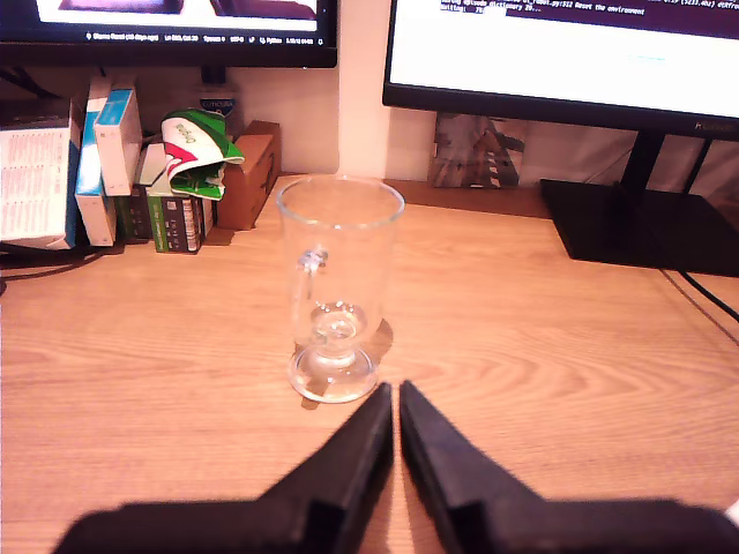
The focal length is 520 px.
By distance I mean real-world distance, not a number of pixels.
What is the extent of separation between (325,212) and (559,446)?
0.178 metres

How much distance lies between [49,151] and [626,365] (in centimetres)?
43.5

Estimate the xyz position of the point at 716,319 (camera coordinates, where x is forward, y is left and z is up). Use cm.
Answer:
(39.9, -25.4, -2.4)

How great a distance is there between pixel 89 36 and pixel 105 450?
331mm

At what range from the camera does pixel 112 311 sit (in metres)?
0.343

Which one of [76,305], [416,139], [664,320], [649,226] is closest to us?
[76,305]

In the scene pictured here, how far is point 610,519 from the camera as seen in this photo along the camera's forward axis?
5.4cm

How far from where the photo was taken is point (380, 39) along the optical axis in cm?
51.6

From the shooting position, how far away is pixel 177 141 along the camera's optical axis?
0.404 meters

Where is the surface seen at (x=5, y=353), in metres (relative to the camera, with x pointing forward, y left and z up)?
(0.301, 0.217, -0.038)

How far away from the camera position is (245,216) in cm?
45.0

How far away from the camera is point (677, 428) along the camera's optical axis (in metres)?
0.299

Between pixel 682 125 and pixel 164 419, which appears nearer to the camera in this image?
pixel 164 419

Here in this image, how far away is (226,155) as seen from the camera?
1.302 ft

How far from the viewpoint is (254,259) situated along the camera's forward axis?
16.43 inches

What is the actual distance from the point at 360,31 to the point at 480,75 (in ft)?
0.494

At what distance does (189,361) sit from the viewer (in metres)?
0.309

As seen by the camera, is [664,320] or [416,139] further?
[416,139]

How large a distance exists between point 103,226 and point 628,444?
379mm

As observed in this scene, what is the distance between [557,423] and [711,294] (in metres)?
0.211

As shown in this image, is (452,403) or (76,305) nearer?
(452,403)

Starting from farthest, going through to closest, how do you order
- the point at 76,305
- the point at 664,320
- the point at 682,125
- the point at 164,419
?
the point at 682,125 → the point at 664,320 → the point at 76,305 → the point at 164,419

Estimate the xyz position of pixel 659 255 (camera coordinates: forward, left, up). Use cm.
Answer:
(47.4, -25.0, 2.9)
